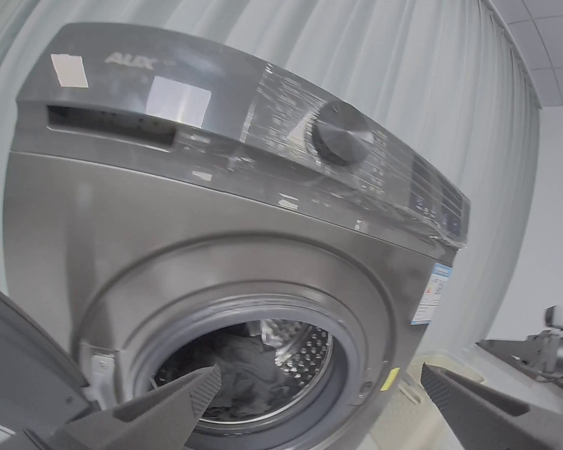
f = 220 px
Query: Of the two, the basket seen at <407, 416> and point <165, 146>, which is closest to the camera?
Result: Point <165, 146> is closest.
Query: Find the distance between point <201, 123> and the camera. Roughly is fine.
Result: Its depth is about 15 cm.
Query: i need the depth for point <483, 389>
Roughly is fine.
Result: Roughly 4 cm from the viewpoint.
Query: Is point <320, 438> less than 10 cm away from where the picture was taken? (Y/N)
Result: N
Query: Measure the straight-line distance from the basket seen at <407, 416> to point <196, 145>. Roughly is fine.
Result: Around 83 cm, point to point.
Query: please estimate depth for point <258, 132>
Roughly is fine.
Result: Depth: 17 cm.
